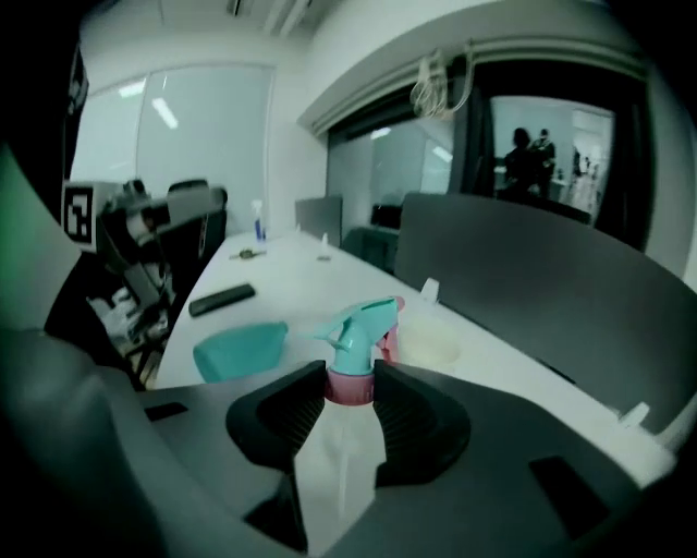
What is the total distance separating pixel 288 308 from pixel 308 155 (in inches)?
65.32

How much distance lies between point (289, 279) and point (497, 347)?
21.35 inches

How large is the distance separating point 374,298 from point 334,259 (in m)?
0.309

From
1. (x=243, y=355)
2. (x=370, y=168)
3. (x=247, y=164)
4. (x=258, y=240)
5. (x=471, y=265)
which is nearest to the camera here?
(x=243, y=355)

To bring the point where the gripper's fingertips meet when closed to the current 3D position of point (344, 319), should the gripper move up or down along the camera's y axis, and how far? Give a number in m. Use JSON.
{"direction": "up", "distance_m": 0.030}

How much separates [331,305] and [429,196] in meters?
0.332

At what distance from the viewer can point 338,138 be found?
4.495ft

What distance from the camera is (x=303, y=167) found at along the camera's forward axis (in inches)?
54.71

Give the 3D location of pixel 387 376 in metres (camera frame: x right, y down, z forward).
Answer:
(0.020, 0.051, 0.079)

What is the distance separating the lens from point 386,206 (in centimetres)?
161.0

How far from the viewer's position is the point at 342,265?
0.602 meters

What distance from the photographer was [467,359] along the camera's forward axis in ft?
0.750

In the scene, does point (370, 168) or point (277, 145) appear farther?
point (370, 168)

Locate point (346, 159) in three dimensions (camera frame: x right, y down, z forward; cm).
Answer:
(-2.5, -128.7, 151.4)

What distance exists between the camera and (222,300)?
1.110 feet

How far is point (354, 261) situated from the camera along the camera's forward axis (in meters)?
0.656

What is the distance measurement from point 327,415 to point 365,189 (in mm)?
2039

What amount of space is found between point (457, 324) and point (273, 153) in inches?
70.30

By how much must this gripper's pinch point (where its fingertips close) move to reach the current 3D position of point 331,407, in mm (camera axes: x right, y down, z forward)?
(-14, 98, 63)

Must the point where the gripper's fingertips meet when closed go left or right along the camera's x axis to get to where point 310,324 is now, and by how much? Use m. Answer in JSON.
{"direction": "left", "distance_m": 0.067}

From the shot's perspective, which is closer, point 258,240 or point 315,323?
point 315,323

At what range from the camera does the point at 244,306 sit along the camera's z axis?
13.59 inches

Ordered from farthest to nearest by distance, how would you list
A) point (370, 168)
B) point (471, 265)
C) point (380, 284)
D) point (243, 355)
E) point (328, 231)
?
point (370, 168) > point (328, 231) > point (380, 284) > point (471, 265) > point (243, 355)

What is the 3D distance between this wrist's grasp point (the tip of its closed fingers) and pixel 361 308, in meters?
0.040

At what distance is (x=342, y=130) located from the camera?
1.302 metres

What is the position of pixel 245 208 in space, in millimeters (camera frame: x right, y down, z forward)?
(-948, -664, 1293)

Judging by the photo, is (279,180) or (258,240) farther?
(279,180)
